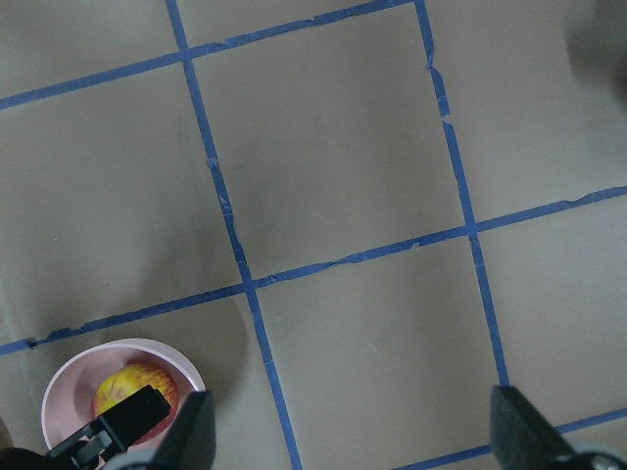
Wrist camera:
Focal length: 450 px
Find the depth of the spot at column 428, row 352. Close to 47.5 cm.
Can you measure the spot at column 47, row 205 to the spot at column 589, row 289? roughly 56.3 cm
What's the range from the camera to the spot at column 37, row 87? The spot at column 37, row 87 sits about 44.2 cm away.
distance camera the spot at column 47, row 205 That's 45.3 cm.
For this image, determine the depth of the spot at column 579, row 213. The camera is 46.6 cm from the spot at column 579, row 213.
